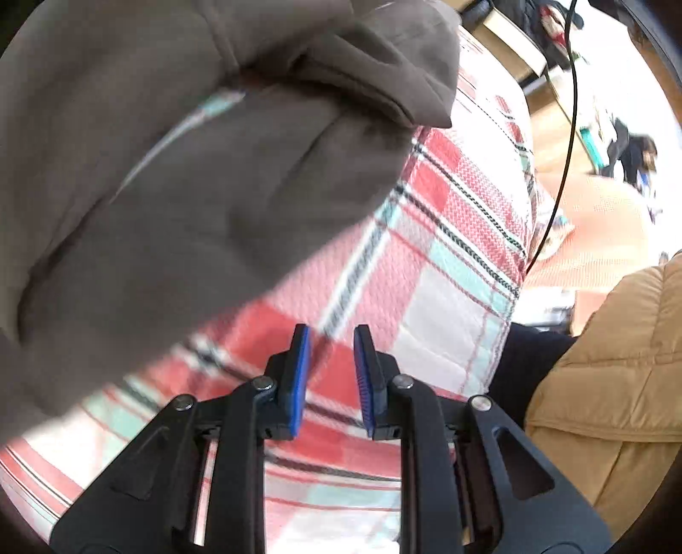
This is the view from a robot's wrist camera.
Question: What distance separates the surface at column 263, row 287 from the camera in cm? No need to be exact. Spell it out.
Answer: fifteen centimetres

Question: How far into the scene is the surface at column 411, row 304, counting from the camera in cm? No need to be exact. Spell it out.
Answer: seventeen centimetres

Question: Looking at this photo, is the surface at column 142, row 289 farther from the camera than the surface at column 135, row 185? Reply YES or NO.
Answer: NO

